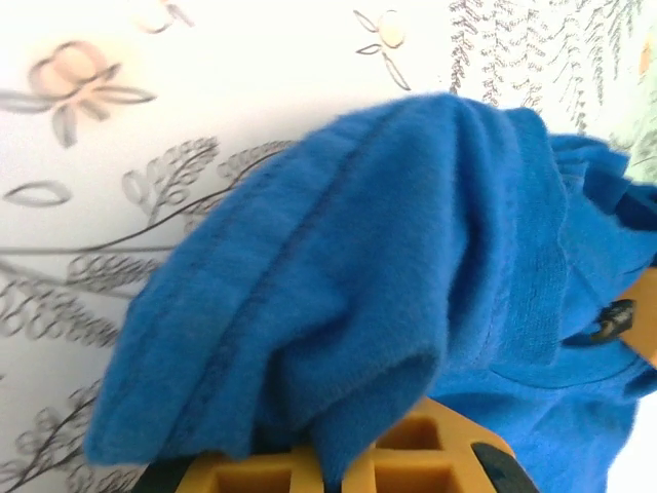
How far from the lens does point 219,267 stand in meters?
0.06

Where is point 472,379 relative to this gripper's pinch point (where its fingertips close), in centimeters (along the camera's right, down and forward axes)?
(3.8, 0.1, 1.6)

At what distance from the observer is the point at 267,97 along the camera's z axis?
2.89 inches

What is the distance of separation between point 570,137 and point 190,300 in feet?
0.47

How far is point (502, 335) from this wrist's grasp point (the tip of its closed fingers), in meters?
0.04

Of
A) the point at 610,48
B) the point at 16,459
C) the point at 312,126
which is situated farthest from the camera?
the point at 610,48

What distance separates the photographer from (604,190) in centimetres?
14.9

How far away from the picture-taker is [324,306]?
6.3cm

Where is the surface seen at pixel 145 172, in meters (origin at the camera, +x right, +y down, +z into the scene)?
(-0.028, -0.012, 0.063)

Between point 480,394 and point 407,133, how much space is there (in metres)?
0.08

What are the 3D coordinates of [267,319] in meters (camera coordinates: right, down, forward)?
(-0.009, 0.011, 0.061)

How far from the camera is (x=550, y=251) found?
9.1 centimetres

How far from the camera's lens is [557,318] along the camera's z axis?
0.10m

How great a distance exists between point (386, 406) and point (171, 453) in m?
0.03

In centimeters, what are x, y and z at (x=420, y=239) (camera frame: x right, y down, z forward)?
(1.5, -0.1, 6.3)

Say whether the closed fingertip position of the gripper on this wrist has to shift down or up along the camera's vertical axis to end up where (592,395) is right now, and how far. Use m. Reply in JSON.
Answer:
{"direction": "down", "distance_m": 0.024}

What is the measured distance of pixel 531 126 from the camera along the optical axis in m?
0.09

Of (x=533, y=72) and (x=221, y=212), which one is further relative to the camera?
(x=533, y=72)

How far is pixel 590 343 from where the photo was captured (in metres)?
0.14

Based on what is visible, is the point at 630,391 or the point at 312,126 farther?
the point at 630,391

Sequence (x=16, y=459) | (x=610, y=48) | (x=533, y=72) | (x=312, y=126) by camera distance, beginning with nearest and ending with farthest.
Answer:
(x=16, y=459), (x=312, y=126), (x=533, y=72), (x=610, y=48)

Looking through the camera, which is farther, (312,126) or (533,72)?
(533,72)

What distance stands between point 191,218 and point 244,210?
0.034 feet

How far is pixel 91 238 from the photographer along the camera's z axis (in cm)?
6.0

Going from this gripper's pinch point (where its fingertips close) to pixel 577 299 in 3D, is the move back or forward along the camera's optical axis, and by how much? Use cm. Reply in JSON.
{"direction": "forward", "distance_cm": 2.3}

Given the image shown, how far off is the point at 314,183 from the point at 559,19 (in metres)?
0.12

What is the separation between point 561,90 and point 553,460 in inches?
5.41
